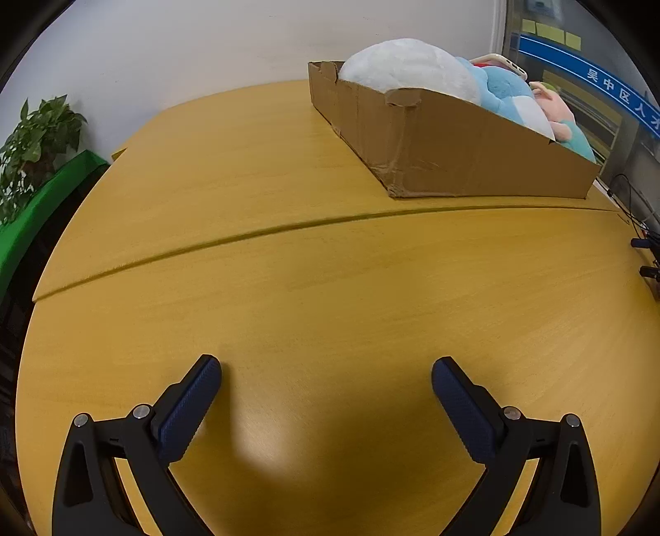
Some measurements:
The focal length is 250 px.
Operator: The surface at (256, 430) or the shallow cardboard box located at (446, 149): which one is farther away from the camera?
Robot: the shallow cardboard box located at (446, 149)
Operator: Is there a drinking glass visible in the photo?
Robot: No, there is not.
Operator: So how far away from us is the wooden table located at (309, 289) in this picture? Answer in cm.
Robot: 13.8 cm
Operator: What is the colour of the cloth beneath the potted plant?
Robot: Green.
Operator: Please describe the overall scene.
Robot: Two dark gripper fingers extend over a yellowish wooden table whose near area is clear. A brown cardboard box holding soft toys rests towards the back right. Behind the table are a pale wall, a leafy plant on the left and a window bearing a blue sign on the right.
